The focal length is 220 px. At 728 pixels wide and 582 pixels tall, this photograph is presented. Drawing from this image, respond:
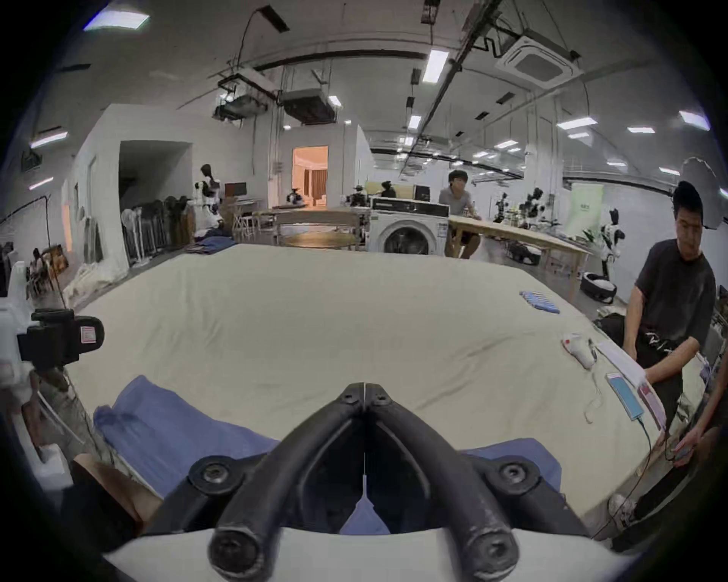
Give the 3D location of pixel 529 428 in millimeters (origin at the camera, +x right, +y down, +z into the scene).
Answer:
(258, 214, 225)

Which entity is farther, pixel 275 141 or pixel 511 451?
pixel 275 141

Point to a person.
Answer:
(670, 306)

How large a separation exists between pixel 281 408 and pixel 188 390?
0.568 ft

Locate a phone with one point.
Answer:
[627, 398]

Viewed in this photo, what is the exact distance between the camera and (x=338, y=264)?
0.885m

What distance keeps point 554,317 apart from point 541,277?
327.1 centimetres

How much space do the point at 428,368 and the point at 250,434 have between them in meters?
0.309

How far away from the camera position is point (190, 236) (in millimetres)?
3695

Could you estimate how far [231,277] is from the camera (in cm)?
69.1

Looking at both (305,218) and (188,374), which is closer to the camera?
(188,374)

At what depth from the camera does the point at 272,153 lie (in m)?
5.033

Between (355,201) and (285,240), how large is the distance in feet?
4.241

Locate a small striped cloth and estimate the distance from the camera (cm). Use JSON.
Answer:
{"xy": [540, 301], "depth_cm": 63.8}

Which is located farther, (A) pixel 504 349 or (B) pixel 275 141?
(B) pixel 275 141

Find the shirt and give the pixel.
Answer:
(177, 429)

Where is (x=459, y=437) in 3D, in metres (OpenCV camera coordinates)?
(0.132, 0.202, 0.234)

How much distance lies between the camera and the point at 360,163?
240.71 inches

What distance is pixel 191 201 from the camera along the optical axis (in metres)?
2.770

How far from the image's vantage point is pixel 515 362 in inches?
14.57

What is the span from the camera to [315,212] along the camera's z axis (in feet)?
5.282
